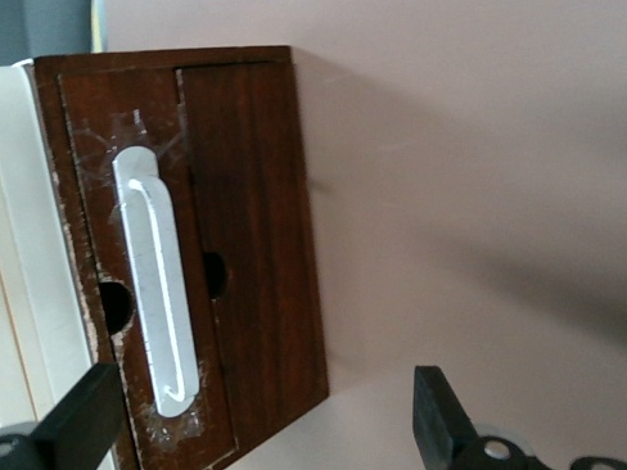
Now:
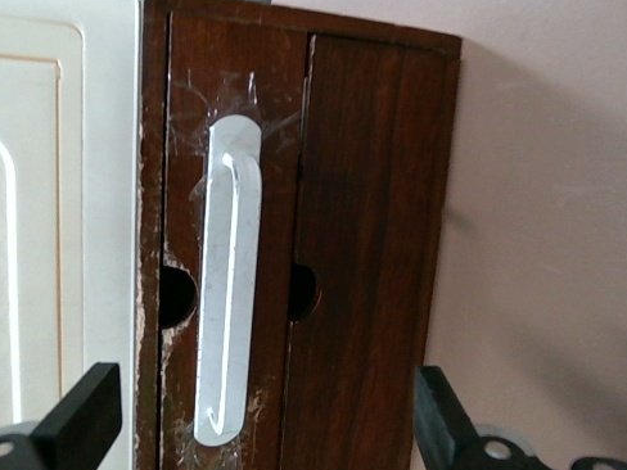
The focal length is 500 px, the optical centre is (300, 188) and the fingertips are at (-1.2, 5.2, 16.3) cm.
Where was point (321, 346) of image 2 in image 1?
[241, 311]
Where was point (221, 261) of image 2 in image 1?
[148, 266]
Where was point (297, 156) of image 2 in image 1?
[186, 167]
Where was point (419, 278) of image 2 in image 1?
[301, 238]
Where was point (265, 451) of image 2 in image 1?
[217, 407]
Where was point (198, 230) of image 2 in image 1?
[122, 246]
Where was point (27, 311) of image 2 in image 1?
out of view
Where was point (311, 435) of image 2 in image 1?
[250, 384]
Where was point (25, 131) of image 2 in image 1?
out of view
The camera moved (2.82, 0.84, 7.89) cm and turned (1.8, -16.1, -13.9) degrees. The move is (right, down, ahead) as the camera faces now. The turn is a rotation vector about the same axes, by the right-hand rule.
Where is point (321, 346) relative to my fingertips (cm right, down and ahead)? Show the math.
In image 1: (241, 311)
Lens distortion: small
With the camera's turn undone = (241, 311) rotated by (-1.8, 16.1, 13.9) degrees = (351, 327)
Shift in x = 351 − 321 = 30 px
Pixels from centre = 351 − 300 = 51 px
Depth = (focal length × move right − pixels from centre × move ahead) ÷ shift = (500 × 2.82 − 51 × 7.89) ÷ 30 = (1410 − 402.39) ÷ 30 = 1007.61 ÷ 30 = 33.6 cm
Right of the camera = (x − centre x) × depth ÷ focal length = (321 − 300) × 33.6 ÷ 500 = 1.4 cm
Down from the camera = (y − centre y) × depth ÷ focal length = (346 − 188) × 33.6 ÷ 500 = 10.6 cm
Offset = (right, down, depth) − fingertips = (1.4, 10.6, 33.6) − (-1.2, 5.2, 16.3) = (2.6, 5.4, 17.3) cm
Is that point where the fingertips would close? no
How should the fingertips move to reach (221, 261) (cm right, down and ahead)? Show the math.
In image 1: (148, 266)
Lens distortion: small
With the camera's turn undone = (148, 266) rotated by (-1.8, 16.1, 13.9) degrees = (276, 257)
Shift in x = 276 − 221 = 55 px
Pixels from centre = 276 − 300 = -24 px
Depth = (focal length × move right − pixels from centre × move ahead) ÷ shift = (500 × 2.82 − (-24) × 7.89) ÷ 55 = (1410 − (-189.36)) ÷ 55 = 1599.36 ÷ 55 = 29.1 cm
Right of the camera = (x − centre x) × depth ÷ focal length = (221 − 300) × 29.1 ÷ 500 = -4.6 cm
Down from the camera = (y − centre y) × depth ÷ focal length = (261 − 188) × 29.1 ÷ 500 = 4.2 cm
Offset = (right, down, depth) − fingertips = (-4.6, 4.2, 29.1) − (-1.2, 5.2, 16.3) = (-3.4, -1.0, 12.8) cm
Is that point where the fingertips would close? no
